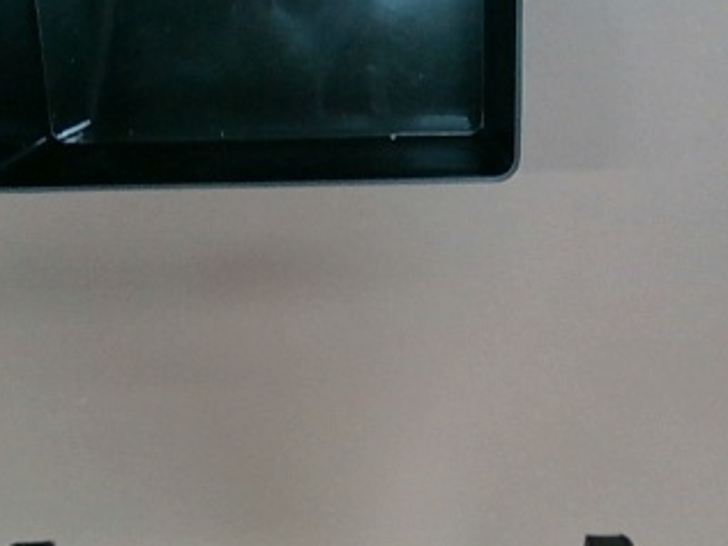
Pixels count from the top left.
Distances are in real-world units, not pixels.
The spot at pixel column 464, row 17 is how far from the spot at pixel column 554, row 390?
Answer: approximately 28.5 centimetres
The spot at pixel column 434, row 445 is how far from the spot at pixel column 484, row 535?
Answer: approximately 9.1 centimetres
The spot at pixel column 127, row 270 is how far from the spot at pixel column 378, row 277?
Answer: approximately 18.4 centimetres
How far away does the spot at pixel column 127, row 270 sit from the point where this was shot?
Answer: approximately 65.9 centimetres
Please report the distance between the lens and the spot at pixel column 505, row 404.
Answer: approximately 68.2 centimetres
